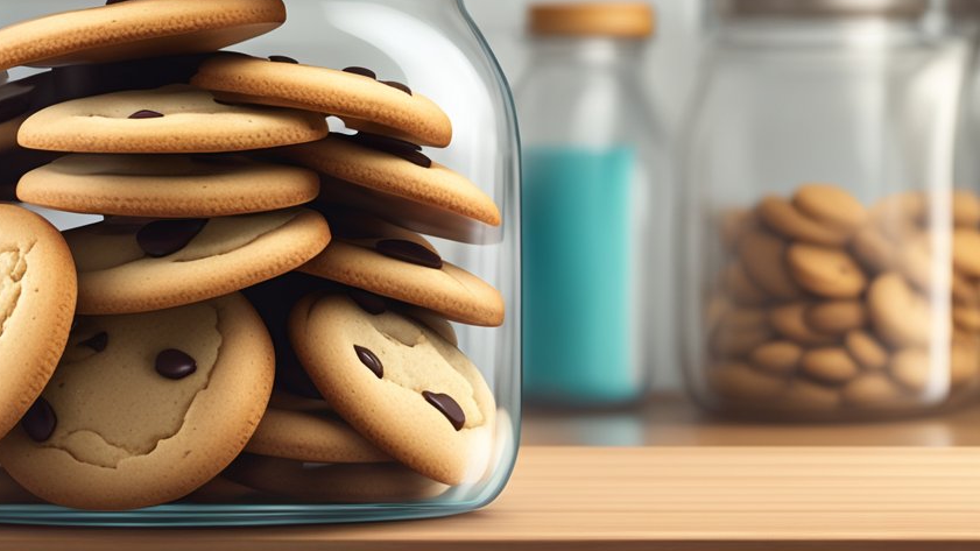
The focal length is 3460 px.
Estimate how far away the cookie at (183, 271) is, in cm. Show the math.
Edges: (76, 268), (329, 244)
Actual span ~ 6.0 cm
Apparent span = sqrt((329 - 76)**2 + (268 - 244)**2) = 254 px
Depth = focal length * actual span / apparent span = 3460 * 6.0 / 254 = 81.7 cm
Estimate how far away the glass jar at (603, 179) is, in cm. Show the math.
Edges: (590, 0), (600, 408)
Actual span ~ 12.5 cm
Apparent span = sqrt((600 - 590)**2 + (408 - 0)**2) = 408 px
Depth = focal length * actual span / apparent span = 3460 * 12.5 / 408 = 106.0 cm
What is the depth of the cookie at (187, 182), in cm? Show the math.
Edges: (15, 186), (320, 186)
Actual span ~ 7.2 cm
Apparent span = 320 - 15 = 305 px
Depth = focal length * actual span / apparent span = 3460 * 7.2 / 305 = 81.7 cm
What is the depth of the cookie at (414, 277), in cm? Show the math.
Edges: (310, 260), (503, 322)
Actual span ~ 4.9 cm
Apparent span = sqrt((503 - 310)**2 + (322 - 260)**2) = 203 px
Depth = focal length * actual span / apparent span = 3460 * 4.9 / 203 = 83.5 cm
